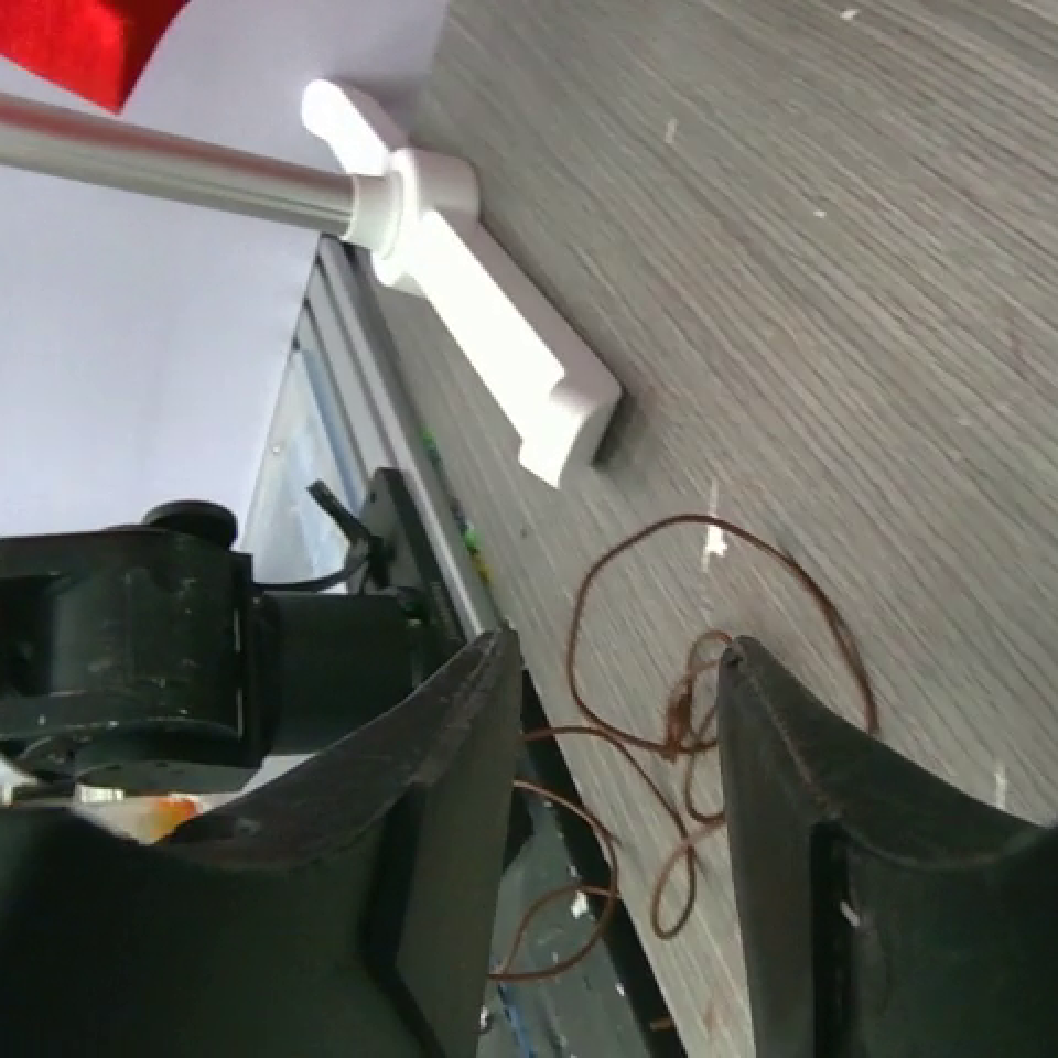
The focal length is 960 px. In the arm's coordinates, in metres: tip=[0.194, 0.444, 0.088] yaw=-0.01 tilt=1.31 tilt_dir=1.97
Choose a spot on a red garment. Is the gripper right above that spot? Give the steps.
Red garment: pixel (89, 67)
Where the gripper would land: (922, 675)
Gap right in the image ≈ -0.106 m
Gap up in the image ≈ 0.143 m
Image right, in the arm's axes = (cos(yaw), sin(yaw)) = (cos(-0.01), sin(-0.01)) = (1.000, -0.010)
Image up, in the arm's axes = (-sin(yaw), cos(yaw)) = (0.010, 1.000)
Move = gap right × image right + gap up × image up = -0.106 × (1.000, -0.010) + 0.143 × (0.010, 1.000) = (-0.105, 0.144) m
Goal = tip + move = (0.194, 0.444) + (-0.105, 0.144) = (0.089, 0.588) m
Length of the move = √((-0.105)² + 0.144²) = 0.178 m
Lined up (within 0.02 m)? 0.178 ≥ 0.02, so no
